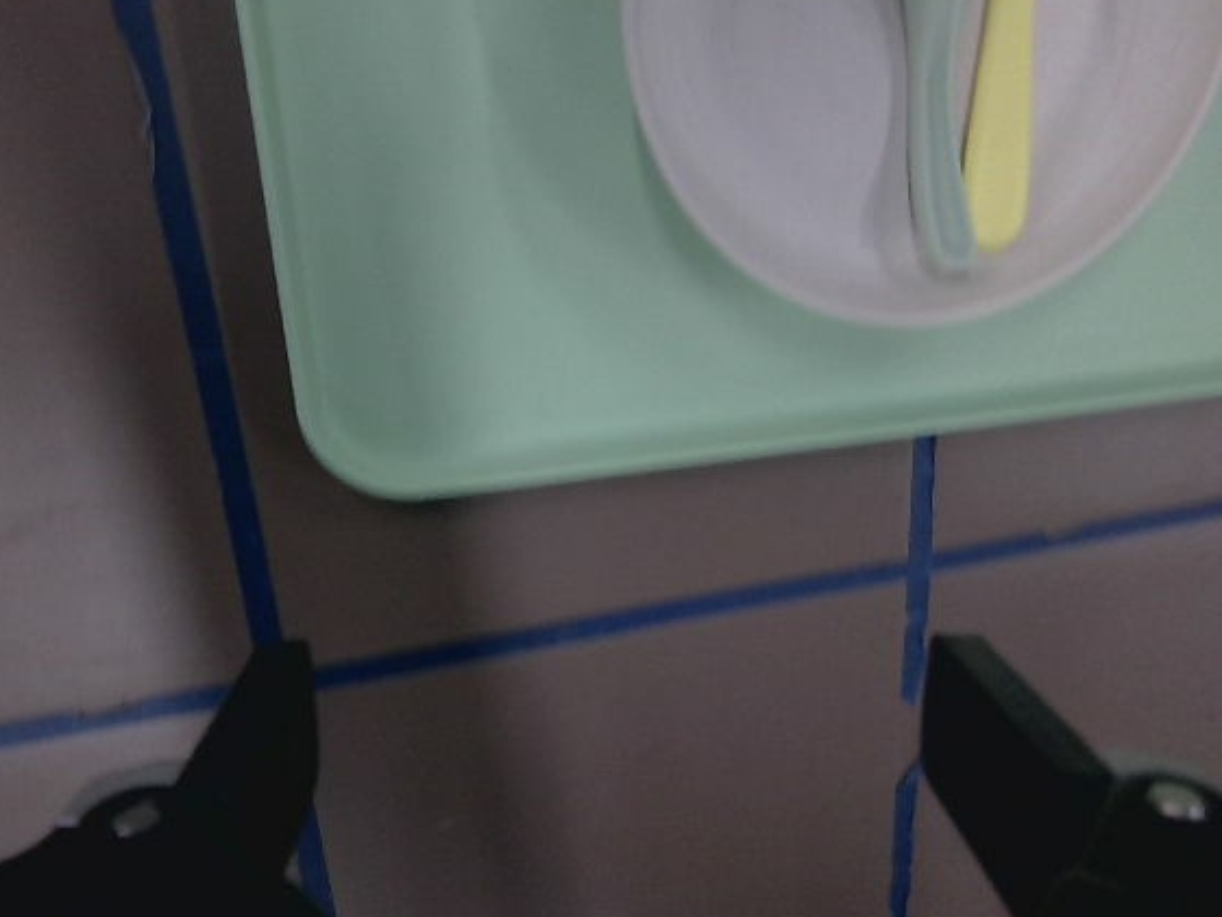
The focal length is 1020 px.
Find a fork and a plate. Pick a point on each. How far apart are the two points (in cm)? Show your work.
Fork: at (1003, 101), depth ~ 30.3 cm
Plate: at (767, 101), depth ~ 29.3 cm
Gap in the image plane ~ 7.3 cm
Depth gap = 30.3 - 29.3 = 1.0 cm
Distance = sqrt(gap in the image plane**2 + depth gap**2) = sqrt(7.3**2 + 1.0**2) = 7.4 cm
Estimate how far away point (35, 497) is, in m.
0.285
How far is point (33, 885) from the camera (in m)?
0.098
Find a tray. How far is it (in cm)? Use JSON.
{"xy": [460, 231], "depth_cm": 28.5}
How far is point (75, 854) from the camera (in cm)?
9.5
